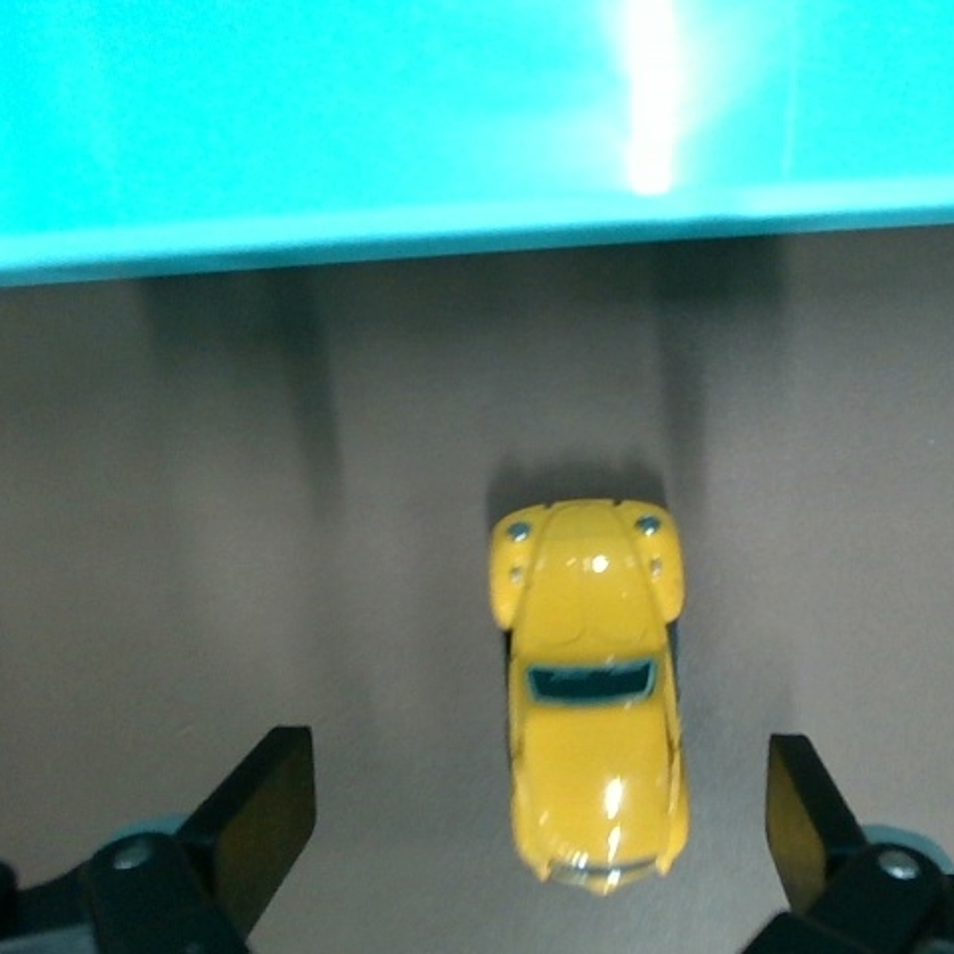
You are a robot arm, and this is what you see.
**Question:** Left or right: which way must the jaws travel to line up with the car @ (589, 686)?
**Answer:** right

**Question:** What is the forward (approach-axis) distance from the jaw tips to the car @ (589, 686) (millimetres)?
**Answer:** 8

